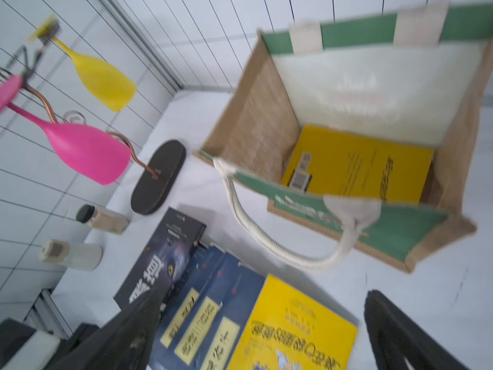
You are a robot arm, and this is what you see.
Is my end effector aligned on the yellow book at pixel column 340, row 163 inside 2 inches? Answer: no
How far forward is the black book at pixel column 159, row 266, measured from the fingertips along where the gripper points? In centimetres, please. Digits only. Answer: 24.7
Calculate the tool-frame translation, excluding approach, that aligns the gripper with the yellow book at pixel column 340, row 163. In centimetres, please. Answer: right 13.3 / down 4.9
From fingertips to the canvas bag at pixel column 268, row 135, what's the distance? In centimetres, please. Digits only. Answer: 27.1
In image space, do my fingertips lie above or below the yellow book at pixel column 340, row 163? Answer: below
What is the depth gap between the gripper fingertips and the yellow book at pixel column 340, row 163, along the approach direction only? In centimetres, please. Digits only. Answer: 27.8
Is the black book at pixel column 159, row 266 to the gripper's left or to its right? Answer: left
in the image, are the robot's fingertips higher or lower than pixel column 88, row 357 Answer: higher
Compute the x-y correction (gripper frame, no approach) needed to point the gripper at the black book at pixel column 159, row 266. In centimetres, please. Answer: left 20.9 / down 24.9
